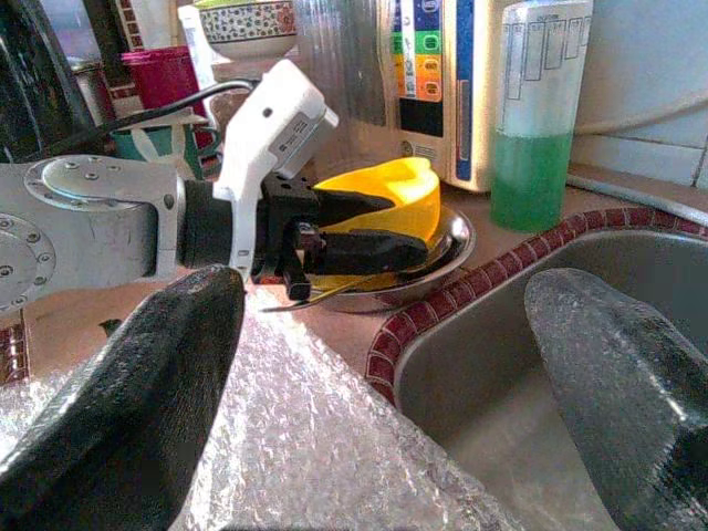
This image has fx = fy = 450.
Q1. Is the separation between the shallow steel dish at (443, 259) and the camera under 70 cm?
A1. yes

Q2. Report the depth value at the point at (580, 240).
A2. 38.2 cm

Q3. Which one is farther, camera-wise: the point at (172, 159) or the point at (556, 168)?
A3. the point at (172, 159)

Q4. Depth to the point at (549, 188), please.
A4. 35.6 cm

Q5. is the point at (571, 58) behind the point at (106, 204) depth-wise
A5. yes

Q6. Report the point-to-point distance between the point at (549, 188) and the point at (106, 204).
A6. 31.2 cm

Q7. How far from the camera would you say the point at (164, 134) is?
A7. 44.3 cm

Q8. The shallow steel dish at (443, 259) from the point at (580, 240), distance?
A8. 15.9 cm

